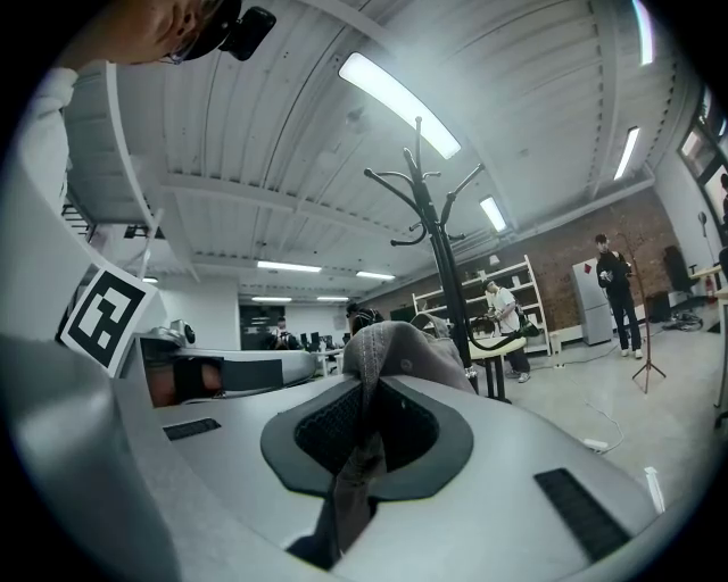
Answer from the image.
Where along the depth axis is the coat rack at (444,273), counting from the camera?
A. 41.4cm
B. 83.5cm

A

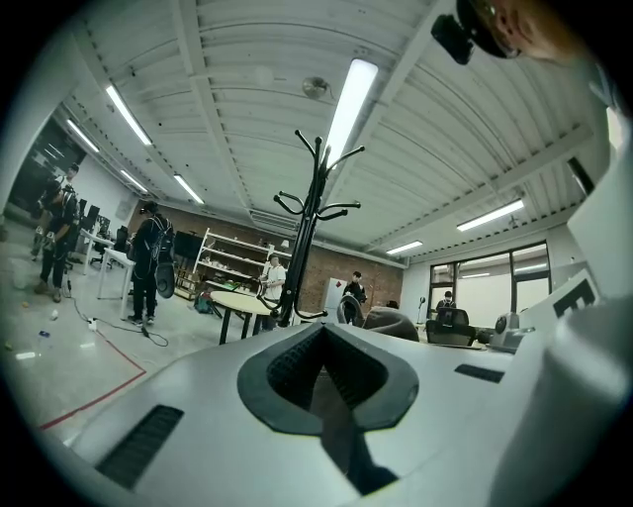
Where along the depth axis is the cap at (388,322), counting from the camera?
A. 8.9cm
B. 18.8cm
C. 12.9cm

C

